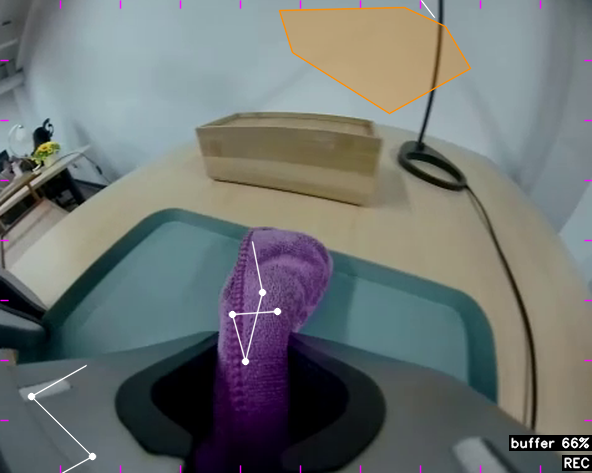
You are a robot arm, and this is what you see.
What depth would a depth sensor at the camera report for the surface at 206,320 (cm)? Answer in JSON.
{"value_cm": 11.2}
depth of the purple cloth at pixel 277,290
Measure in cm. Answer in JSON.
{"value_cm": 8.7}
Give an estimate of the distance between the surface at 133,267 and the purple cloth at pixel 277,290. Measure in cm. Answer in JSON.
{"value_cm": 15.0}
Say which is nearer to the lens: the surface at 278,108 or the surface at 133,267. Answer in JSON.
{"value": "surface at 133,267"}
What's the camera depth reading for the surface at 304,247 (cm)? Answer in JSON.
{"value_cm": 10.8}
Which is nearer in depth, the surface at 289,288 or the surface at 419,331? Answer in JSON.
{"value": "surface at 289,288"}
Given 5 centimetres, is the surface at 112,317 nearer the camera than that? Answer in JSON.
{"value": false}
